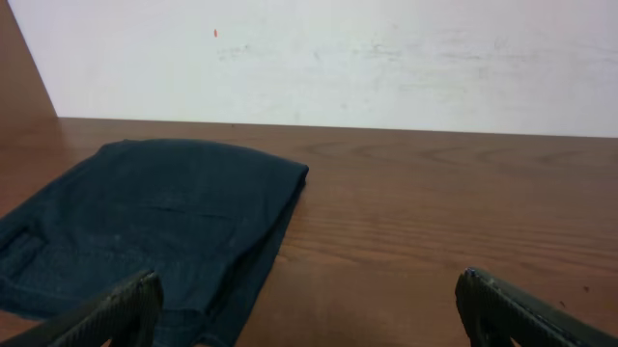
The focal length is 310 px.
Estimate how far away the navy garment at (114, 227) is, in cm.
29.7
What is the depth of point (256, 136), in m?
0.561
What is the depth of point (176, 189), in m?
0.338
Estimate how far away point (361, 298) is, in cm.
28.1
